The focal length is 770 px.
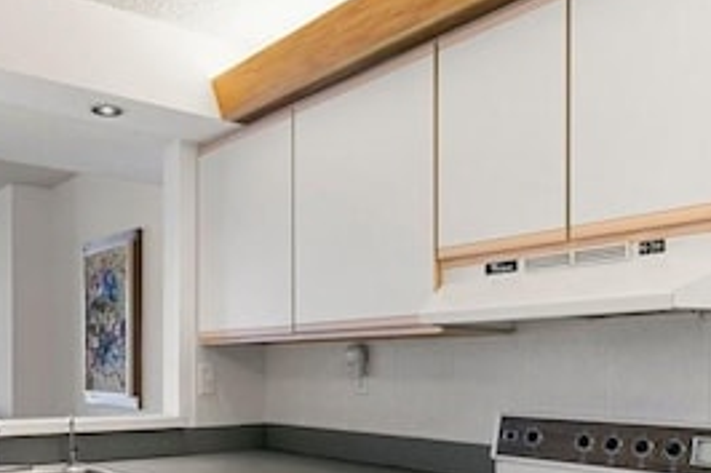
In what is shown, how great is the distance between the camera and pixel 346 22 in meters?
2.18

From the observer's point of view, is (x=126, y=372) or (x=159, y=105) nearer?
(x=159, y=105)

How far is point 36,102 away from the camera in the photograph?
2411 millimetres

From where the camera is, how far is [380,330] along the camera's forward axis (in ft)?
6.87

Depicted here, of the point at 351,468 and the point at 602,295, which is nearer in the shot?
the point at 602,295

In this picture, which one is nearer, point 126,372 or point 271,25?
point 271,25

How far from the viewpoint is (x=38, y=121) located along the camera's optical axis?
2.77 metres

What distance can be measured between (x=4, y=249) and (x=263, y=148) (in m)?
3.24

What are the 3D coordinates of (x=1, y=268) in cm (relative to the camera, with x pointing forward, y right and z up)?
(506, -240, -23)

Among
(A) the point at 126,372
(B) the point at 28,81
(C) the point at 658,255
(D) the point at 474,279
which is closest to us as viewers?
(C) the point at 658,255

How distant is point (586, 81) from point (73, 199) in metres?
3.94

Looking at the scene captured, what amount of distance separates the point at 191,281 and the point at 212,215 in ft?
0.84

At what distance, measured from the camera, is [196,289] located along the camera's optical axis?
2802 millimetres

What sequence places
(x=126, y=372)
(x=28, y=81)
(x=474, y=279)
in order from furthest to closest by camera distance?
(x=126, y=372) → (x=28, y=81) → (x=474, y=279)

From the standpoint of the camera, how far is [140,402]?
13.0ft

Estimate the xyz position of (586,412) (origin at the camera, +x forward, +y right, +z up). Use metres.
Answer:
(1.94, 0.58, -0.45)

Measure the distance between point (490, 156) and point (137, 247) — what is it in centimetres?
265

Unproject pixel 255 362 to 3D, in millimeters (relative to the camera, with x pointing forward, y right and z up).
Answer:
(2948, -399, -499)

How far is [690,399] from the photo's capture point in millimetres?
1763

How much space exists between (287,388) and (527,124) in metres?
1.47

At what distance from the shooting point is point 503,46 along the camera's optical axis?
6.19 feet

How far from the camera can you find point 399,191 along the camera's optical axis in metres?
2.10

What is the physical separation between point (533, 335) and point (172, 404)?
136cm
